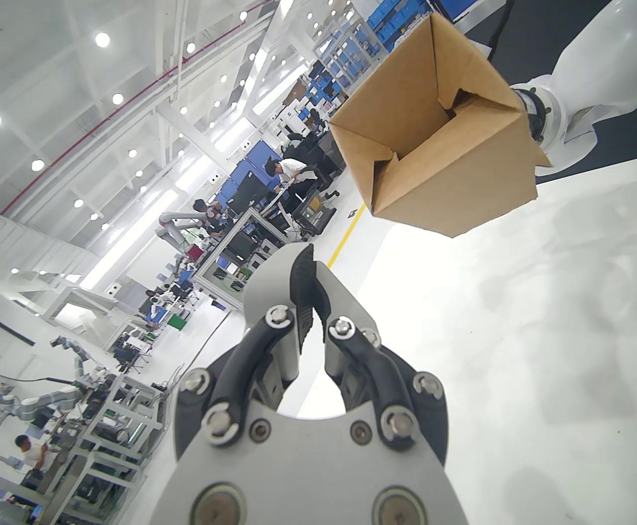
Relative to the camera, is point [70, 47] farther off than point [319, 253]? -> yes
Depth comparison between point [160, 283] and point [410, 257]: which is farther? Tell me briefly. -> Point [160, 283] is the more distant one.
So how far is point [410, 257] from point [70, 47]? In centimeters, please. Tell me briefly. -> About 646 centimetres apart.
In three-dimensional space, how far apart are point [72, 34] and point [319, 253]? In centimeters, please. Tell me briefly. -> approx 555 centimetres
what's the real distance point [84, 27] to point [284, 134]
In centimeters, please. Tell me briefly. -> It's about 388 centimetres.
